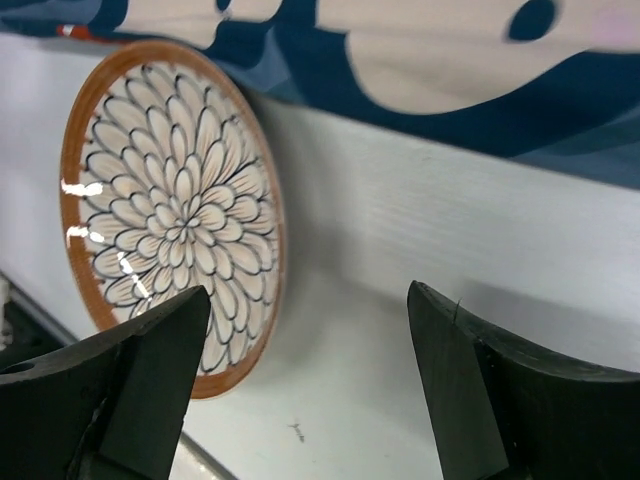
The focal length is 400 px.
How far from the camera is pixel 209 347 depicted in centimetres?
25.5

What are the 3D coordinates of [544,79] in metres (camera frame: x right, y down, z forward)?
(0.079, -0.058, 0.138)

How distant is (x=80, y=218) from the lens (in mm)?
285

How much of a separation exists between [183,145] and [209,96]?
0.148 feet

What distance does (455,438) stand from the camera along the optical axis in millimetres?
99

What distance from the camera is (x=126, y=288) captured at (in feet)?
0.944

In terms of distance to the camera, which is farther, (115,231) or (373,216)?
(115,231)

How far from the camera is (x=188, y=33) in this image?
231 millimetres

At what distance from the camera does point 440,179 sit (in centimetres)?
16.7

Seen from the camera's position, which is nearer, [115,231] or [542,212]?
[542,212]

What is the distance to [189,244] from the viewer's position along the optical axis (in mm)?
255

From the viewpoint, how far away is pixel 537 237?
0.494ft

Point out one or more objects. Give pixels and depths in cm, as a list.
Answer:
- plate (170,215): 26.2 cm

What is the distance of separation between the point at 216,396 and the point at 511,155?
191 millimetres

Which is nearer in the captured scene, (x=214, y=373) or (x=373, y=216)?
(x=373, y=216)

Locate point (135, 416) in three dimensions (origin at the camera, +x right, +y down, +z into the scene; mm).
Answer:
(-43, 40, 91)

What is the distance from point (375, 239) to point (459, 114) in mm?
65

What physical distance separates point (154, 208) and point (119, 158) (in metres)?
0.043
